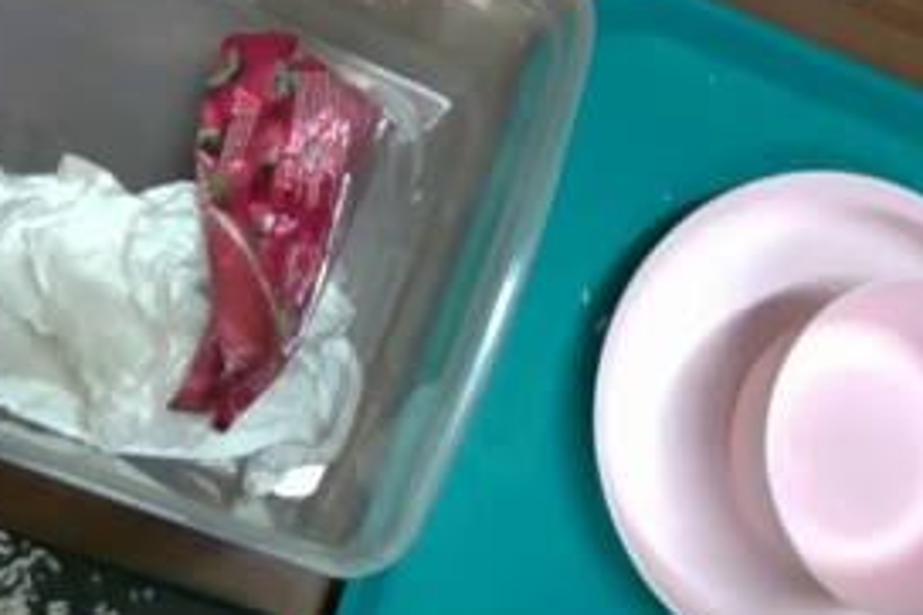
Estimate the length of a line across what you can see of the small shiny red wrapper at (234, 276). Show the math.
Real span ≈ 12.1 cm
Edges: (191, 408), (308, 57)
Span in the image = sqrt((308 - 191)^2 + (408 - 57)^2) = 370 px
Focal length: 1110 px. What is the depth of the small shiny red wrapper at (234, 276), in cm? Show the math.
Distance = focal length * real span / span in the image = 1110 * 12.1 / 370 = 36.3 cm
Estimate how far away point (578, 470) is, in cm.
40.9
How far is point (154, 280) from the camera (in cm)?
34.7
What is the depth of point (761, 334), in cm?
41.4
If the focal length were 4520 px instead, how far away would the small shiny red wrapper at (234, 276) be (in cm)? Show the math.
Distance = focal length * real span / span in the image = 4520 * 12.1 / 370 = 147.8 cm
